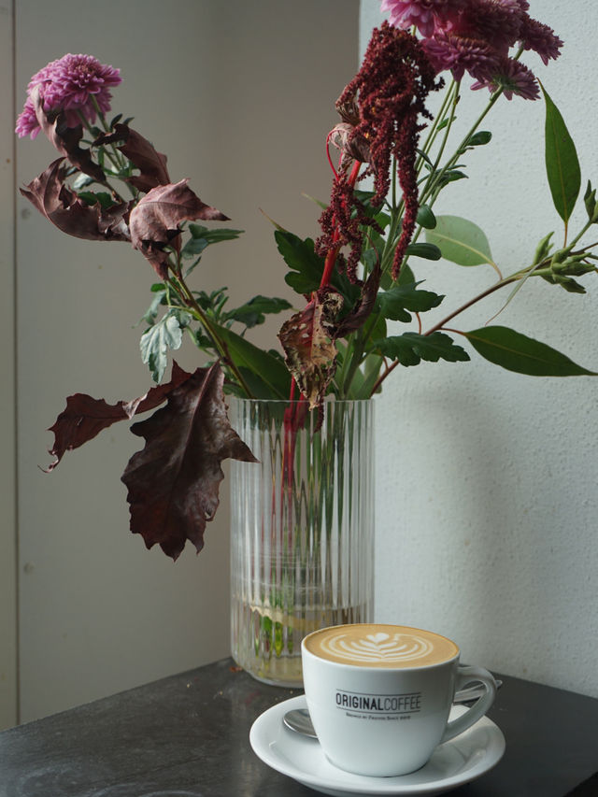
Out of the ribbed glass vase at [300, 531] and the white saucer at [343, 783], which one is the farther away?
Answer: The ribbed glass vase.
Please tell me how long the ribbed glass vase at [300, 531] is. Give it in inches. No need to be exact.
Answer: 8 in.
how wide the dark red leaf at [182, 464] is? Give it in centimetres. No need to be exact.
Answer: 8 cm.
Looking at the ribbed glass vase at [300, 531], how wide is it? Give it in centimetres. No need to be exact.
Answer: 10 cm.
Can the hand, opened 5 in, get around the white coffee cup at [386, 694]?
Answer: Yes.
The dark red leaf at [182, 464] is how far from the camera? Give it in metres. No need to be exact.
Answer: 0.81 m.
